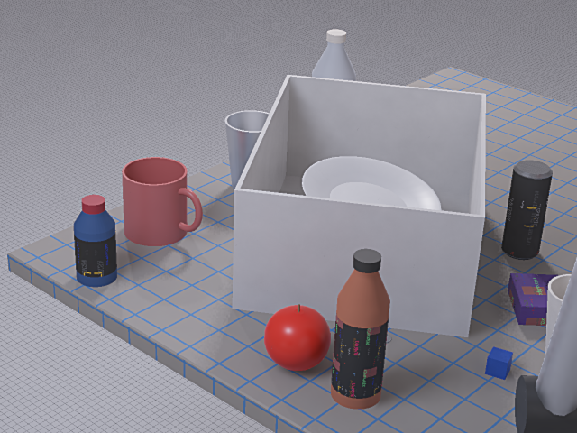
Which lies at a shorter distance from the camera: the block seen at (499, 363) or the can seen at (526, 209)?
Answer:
block
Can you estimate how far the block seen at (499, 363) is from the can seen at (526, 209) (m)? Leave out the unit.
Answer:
0.29
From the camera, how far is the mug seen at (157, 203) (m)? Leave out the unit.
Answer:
1.52
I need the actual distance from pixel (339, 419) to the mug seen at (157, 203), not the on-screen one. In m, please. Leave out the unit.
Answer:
0.45
